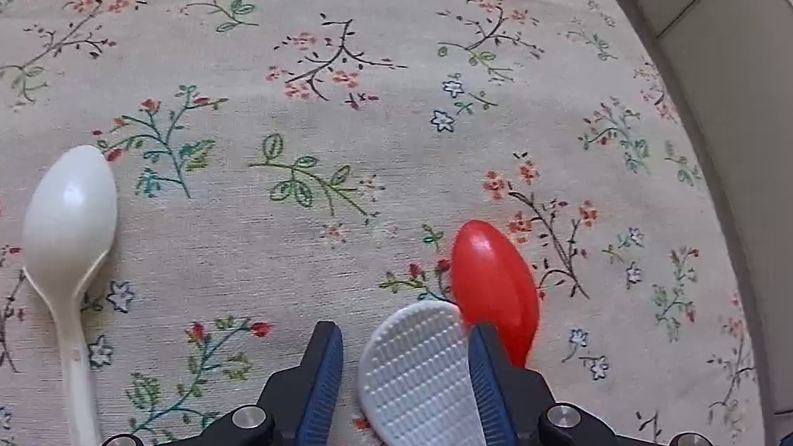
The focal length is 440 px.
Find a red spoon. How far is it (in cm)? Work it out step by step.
Location: (491, 281)
Edges: (459, 306), (533, 280)
Size in pixels = sqrt((533 - 459)^2 + (306 - 280)^2) = 78 px
Actual size: about 2.5 cm
Depth = focal length * actual size / size in pixels = 440 * 2.5 / 78 = 14.1 cm
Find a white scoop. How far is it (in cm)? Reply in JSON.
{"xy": [69, 223], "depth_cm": 9.9}
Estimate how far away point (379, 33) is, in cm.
17.9
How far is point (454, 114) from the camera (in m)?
0.170
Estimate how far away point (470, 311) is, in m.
0.133
